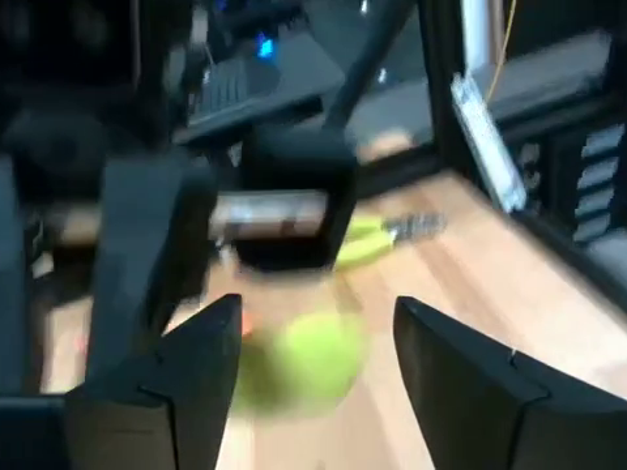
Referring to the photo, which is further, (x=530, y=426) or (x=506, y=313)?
(x=506, y=313)

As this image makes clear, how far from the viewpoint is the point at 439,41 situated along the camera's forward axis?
46.3 cm

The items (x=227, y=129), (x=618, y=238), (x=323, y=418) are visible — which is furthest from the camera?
(x=227, y=129)

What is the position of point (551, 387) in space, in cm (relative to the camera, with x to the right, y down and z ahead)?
(3.5, 2.2, 6.5)

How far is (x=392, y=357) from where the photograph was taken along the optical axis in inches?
13.65

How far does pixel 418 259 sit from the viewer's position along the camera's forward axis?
43.7 centimetres

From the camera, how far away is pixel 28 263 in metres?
0.096

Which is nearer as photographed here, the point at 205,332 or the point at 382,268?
the point at 205,332

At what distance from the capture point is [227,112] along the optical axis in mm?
817

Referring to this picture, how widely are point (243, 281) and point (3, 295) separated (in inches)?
15.52

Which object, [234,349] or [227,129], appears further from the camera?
[227,129]

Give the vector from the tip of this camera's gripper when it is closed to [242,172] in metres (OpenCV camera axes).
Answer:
(-0.024, -0.041, 0.028)

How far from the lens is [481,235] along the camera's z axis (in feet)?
1.445

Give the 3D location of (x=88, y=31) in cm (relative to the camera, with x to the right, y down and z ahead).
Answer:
(-6.3, -5.7, 11.3)

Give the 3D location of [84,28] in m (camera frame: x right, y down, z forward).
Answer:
(-0.064, -0.058, 0.112)

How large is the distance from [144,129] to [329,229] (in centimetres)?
7.4

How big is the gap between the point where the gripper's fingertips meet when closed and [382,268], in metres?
0.337

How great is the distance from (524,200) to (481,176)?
0.205 feet

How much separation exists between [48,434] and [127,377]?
1.09 inches

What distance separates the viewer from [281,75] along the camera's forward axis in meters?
0.925

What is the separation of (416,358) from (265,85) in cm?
87.0

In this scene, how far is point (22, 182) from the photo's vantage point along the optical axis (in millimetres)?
118

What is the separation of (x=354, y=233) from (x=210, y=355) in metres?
0.413

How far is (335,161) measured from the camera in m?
0.140

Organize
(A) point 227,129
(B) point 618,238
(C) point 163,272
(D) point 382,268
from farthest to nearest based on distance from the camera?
(A) point 227,129, (B) point 618,238, (D) point 382,268, (C) point 163,272

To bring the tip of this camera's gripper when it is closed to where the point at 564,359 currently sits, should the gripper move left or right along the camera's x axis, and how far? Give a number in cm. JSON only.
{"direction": "right", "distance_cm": 17.4}

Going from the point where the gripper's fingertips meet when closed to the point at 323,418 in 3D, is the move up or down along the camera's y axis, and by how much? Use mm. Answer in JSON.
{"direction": "down", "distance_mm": 117}
